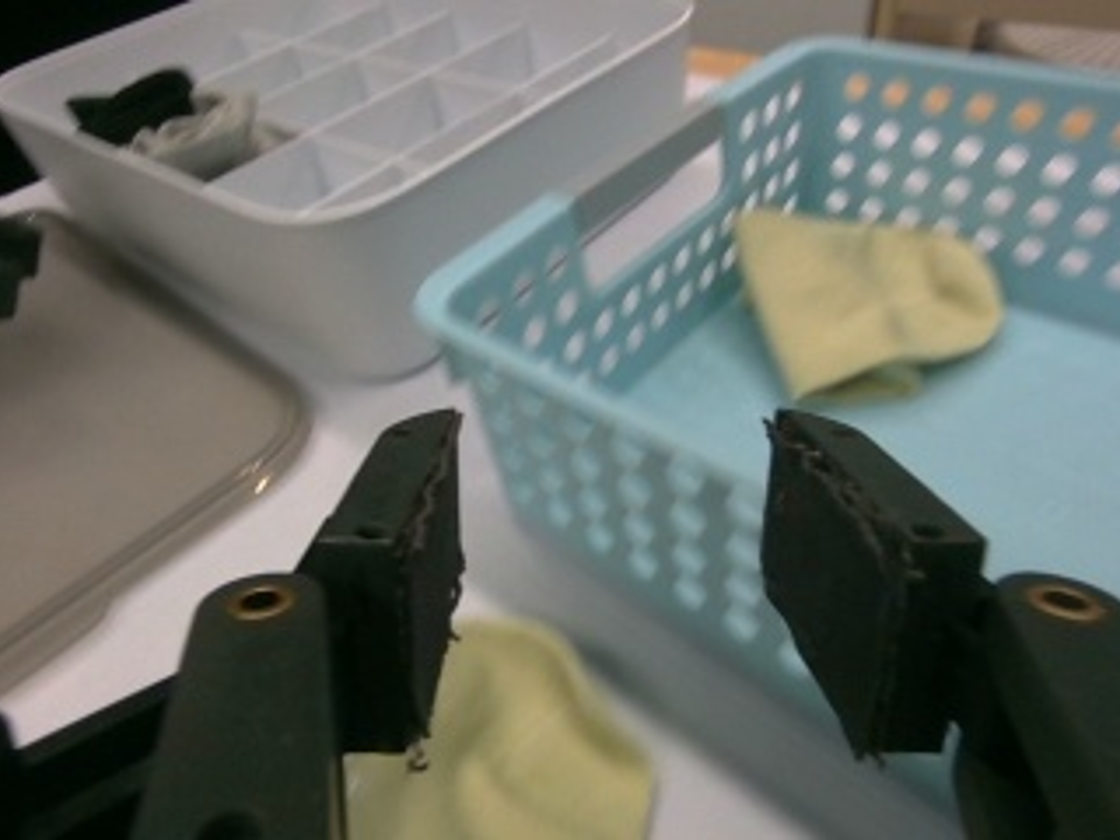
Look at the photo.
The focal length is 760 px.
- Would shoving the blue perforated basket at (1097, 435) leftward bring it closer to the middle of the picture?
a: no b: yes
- b
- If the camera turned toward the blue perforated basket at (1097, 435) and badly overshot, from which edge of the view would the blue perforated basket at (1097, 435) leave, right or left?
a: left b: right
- a
